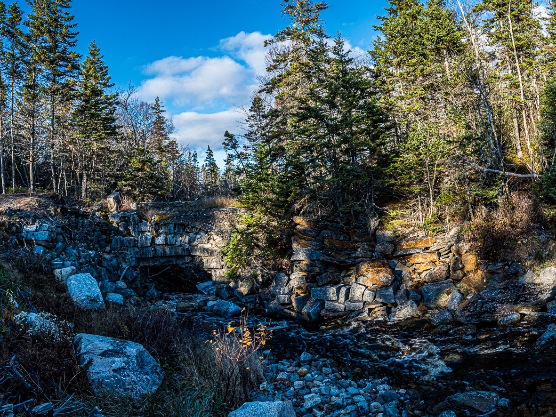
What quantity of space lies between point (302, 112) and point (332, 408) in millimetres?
13268

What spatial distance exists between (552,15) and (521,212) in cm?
1699

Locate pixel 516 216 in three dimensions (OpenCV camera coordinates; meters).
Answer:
(9.06, 0.29, 11.55)

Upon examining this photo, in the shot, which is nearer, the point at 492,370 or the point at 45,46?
the point at 492,370

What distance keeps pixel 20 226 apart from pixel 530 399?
55.7 feet

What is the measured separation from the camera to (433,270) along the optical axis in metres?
11.6

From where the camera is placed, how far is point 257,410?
467 cm

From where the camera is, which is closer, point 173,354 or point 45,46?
point 173,354

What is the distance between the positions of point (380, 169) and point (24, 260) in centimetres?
1432

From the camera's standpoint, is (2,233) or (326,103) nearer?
(2,233)

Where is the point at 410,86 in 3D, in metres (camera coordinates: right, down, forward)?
(8.49, -7.76, 19.69)

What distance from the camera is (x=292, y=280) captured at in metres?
13.1

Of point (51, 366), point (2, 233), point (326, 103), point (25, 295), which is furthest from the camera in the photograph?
point (326, 103)

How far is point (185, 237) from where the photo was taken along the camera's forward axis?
18.1 meters

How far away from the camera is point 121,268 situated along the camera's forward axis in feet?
53.7

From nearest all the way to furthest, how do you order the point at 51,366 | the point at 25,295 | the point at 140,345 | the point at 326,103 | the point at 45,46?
1. the point at 51,366
2. the point at 140,345
3. the point at 25,295
4. the point at 326,103
5. the point at 45,46

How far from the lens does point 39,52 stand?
23.7 m

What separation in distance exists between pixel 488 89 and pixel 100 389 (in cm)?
1957

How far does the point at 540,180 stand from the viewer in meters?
11.7

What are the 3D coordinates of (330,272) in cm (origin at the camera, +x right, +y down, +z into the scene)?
(222, 266, 1327)

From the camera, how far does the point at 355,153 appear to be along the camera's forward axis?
15.8 metres

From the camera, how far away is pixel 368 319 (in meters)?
10.5

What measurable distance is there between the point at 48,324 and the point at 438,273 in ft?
37.5
